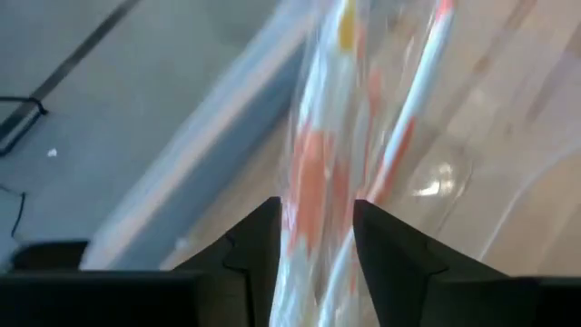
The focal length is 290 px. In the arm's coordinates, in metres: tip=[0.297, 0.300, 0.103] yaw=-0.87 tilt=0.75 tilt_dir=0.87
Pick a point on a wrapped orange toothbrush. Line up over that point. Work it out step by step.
Wrapped orange toothbrush: at (313, 183)
Where the gripper would land: (325, 232)
Offset right in the picture ≈ -0.003 m
Offset up in the picture ≈ 0.022 m
Picture right, in the arm's axes = (cos(yaw), sin(yaw)) = (cos(-0.87), sin(-0.87)) = (0.645, -0.764)
Picture up, in the arm's axes = (-sin(yaw), cos(yaw)) = (0.764, 0.645)
Move = offset right × picture right + offset up × picture up = -0.003 × (0.645, -0.764) + 0.022 × (0.764, 0.645) = (0.015, 0.016) m
Goal = tip + move = (0.297, 0.300) + (0.015, 0.016) = (0.312, 0.316) m
Distance to move = √(0.015² + 0.016²) = 0.022 m
Already lined up (within 0.02 m)? 0.022 ≥ 0.02, so no
